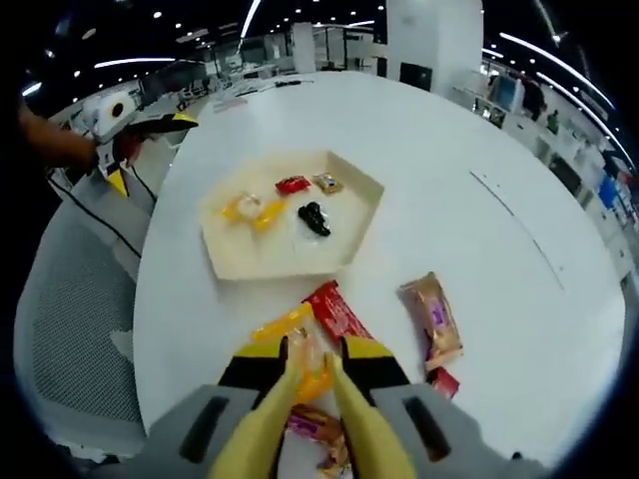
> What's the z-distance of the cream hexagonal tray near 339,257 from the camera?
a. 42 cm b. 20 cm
b
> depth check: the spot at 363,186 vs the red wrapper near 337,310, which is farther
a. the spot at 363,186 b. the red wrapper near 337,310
a
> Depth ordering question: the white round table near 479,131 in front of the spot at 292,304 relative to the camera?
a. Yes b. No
b
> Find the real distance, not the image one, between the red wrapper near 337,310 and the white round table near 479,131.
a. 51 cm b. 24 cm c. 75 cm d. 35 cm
c
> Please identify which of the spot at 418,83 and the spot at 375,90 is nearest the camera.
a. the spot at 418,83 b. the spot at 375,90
b
